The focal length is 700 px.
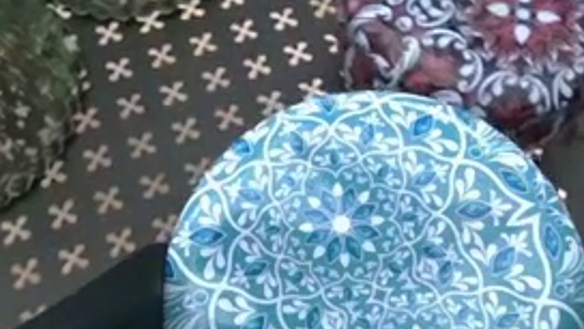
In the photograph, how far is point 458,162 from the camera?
10.3 centimetres

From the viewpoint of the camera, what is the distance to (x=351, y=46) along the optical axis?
0.486ft

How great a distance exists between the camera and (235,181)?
0.339ft

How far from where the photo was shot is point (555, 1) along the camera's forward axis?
14.2 cm

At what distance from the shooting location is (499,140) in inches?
4.13

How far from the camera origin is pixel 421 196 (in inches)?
3.98

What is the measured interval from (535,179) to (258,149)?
42 millimetres

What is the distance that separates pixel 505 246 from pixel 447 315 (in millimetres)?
13

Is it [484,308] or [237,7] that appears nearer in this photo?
[484,308]

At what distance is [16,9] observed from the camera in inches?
6.33

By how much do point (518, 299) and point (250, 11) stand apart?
12.0 centimetres

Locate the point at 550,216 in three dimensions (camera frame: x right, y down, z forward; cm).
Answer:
(3.8, 0.8, 10.1)

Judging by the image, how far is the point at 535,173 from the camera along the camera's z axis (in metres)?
0.10

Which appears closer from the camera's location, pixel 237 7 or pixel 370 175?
pixel 370 175

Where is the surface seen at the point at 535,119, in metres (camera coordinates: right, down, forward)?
(0.048, -0.009, 0.137)

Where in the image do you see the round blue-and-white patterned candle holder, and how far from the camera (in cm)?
(381,306), 9.7 cm

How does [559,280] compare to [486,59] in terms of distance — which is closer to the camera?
[559,280]

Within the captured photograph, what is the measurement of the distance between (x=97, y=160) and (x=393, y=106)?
9.4 centimetres
